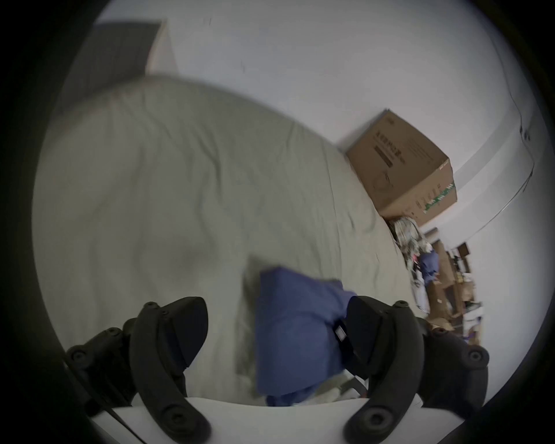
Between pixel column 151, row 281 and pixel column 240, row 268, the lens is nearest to pixel column 151, row 281.
